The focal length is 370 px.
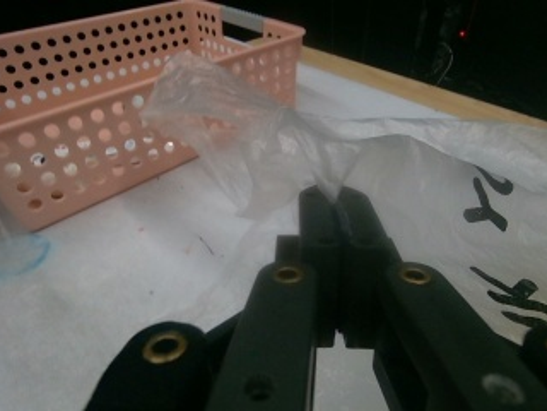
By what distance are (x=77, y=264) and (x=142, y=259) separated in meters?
0.042

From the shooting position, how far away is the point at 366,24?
1284 mm

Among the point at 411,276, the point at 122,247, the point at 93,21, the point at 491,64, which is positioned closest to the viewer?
the point at 411,276

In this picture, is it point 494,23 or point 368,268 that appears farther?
point 494,23

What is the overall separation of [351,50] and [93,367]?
4.558ft

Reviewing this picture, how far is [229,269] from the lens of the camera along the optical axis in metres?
0.237

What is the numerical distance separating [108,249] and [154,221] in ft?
0.117

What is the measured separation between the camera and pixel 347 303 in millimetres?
78

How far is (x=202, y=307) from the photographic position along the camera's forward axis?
21.7cm

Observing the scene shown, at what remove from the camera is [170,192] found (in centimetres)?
30.4

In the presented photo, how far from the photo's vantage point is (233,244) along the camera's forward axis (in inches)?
10.03

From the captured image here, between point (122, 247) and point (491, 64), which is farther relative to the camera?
point (491, 64)

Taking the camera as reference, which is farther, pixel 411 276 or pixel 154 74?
pixel 154 74

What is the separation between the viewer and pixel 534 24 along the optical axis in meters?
1.417

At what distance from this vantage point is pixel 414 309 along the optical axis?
2.38 inches

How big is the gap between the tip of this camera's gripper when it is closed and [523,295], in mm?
163

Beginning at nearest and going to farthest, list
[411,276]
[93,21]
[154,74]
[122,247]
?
[411,276] → [122,247] → [93,21] → [154,74]

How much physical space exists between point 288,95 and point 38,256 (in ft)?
0.829

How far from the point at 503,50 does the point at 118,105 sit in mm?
1825

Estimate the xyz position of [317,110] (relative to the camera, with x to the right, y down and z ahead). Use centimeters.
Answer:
(4.9, -10.4, 40.7)

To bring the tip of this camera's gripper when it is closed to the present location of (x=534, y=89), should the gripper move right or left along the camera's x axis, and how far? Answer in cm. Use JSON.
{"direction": "right", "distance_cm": 108.2}

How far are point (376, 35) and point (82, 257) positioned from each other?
1358 millimetres

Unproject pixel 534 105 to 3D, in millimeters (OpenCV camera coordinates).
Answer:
(1111, -427, 1497)

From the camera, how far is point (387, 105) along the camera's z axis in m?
0.404

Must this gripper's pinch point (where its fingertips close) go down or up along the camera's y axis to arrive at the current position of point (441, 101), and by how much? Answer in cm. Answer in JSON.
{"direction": "up", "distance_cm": 13.2}

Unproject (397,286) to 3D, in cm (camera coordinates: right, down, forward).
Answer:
(2.3, 1.5, 6.7)

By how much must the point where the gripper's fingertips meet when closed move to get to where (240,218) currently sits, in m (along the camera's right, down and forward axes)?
(-0.041, 0.003, 0.163)
